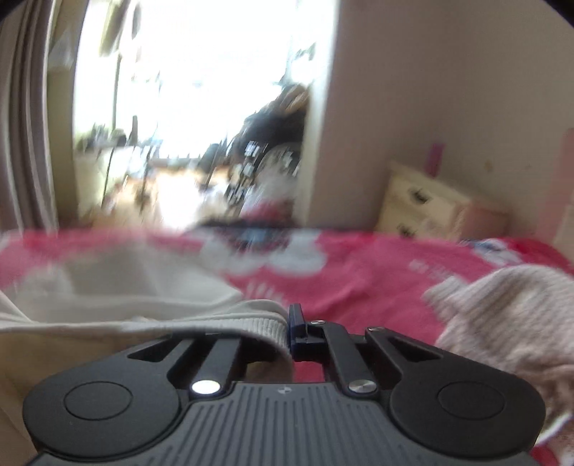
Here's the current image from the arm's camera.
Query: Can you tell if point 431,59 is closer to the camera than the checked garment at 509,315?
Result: no
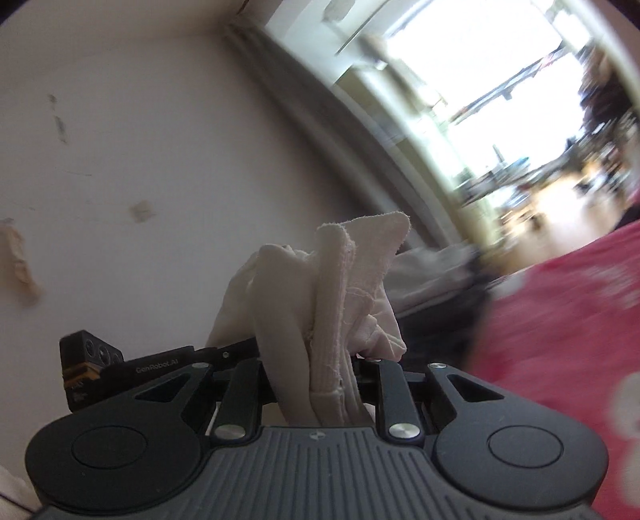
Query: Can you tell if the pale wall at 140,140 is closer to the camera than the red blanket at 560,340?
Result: no
